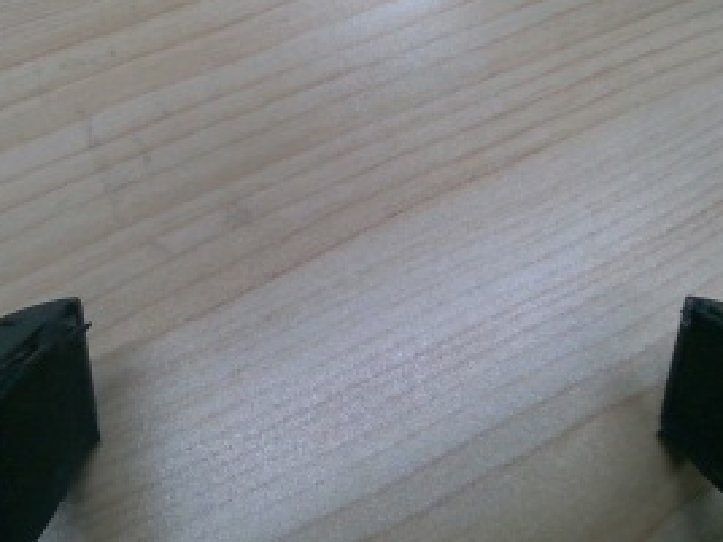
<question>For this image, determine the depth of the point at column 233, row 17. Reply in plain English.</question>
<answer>The camera is 13.7 cm from the point at column 233, row 17.</answer>
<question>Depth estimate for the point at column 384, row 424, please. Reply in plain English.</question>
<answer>Maybe 9.7 cm.</answer>
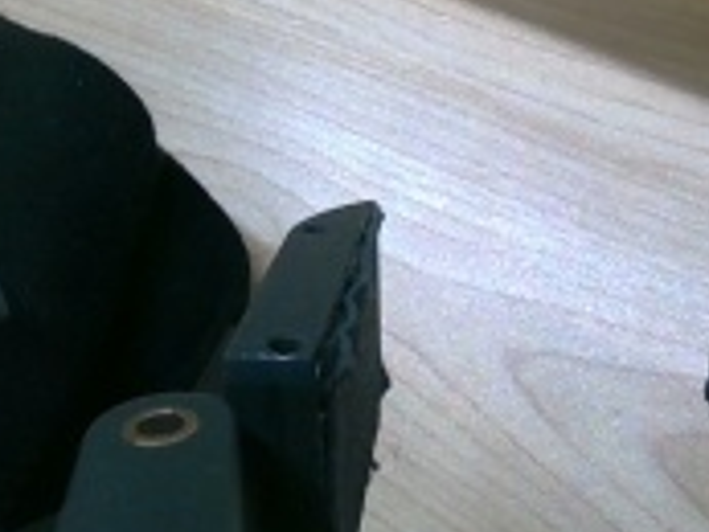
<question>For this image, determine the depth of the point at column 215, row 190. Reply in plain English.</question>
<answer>The camera is 19.0 cm from the point at column 215, row 190.</answer>
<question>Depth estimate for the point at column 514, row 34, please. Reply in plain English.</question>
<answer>Maybe 17.7 cm.</answer>
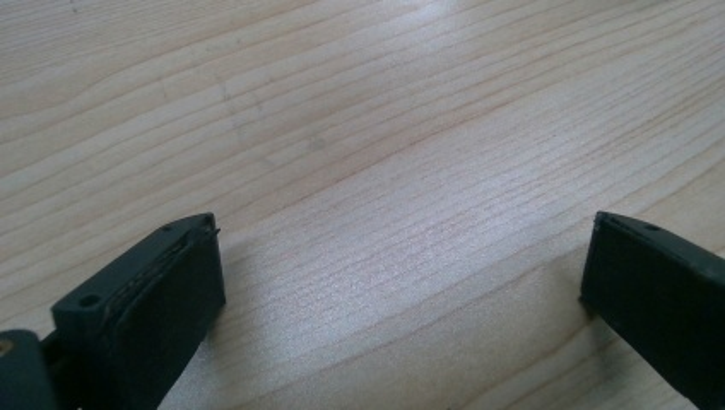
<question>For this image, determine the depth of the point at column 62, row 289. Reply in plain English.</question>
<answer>The camera is 9.8 cm from the point at column 62, row 289.</answer>
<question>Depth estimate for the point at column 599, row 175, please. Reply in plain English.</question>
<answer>Maybe 11.1 cm.</answer>
